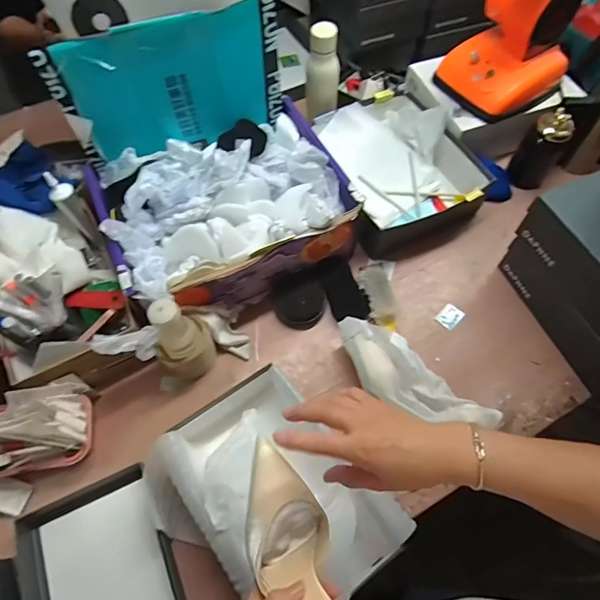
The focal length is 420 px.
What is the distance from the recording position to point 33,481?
637mm

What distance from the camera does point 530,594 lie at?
67.7cm

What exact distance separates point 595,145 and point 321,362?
2.268ft

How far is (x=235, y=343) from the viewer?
2.364 ft

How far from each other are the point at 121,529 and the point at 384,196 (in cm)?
72.0

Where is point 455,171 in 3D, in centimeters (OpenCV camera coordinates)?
(31.1, -25.8, 84.6)

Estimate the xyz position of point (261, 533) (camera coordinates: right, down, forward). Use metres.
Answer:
(-0.037, 0.222, 0.401)

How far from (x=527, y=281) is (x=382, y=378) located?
0.329m

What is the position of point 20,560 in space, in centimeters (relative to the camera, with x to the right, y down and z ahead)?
(-38.1, 35.5, 57.4)

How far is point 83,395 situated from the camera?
63.5 cm

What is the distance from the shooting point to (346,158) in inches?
34.30

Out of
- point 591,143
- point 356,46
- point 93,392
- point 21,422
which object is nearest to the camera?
point 21,422

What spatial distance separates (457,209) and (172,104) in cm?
57.0

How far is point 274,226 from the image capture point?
67.5cm

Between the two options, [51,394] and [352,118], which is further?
[352,118]

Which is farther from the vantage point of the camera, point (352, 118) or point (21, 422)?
point (352, 118)

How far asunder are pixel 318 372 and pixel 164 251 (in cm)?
32.0

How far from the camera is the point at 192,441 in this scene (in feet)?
2.067

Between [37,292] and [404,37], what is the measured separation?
3.082 feet

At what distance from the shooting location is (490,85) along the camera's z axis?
794 mm

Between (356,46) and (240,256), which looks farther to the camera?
(356,46)

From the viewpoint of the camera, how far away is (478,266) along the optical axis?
2.518ft

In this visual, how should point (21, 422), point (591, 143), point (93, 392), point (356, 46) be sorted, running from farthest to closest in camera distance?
point (356, 46) > point (591, 143) > point (93, 392) > point (21, 422)
